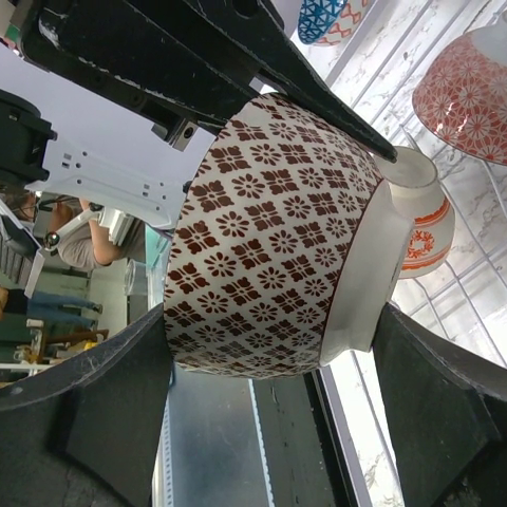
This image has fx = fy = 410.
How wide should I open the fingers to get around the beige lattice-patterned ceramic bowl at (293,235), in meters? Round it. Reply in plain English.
Width-wise, the beige lattice-patterned ceramic bowl at (293,235) comes in at 0.07 m.

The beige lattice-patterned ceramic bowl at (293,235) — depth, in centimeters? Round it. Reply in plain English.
The camera is separated from the beige lattice-patterned ceramic bowl at (293,235) by 12 cm.

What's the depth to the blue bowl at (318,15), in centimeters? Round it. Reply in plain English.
The camera is separated from the blue bowl at (318,15) by 57 cm.

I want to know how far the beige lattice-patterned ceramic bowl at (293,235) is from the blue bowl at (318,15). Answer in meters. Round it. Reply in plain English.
distance from the beige lattice-patterned ceramic bowl at (293,235) to the blue bowl at (318,15) is roughly 0.56 m

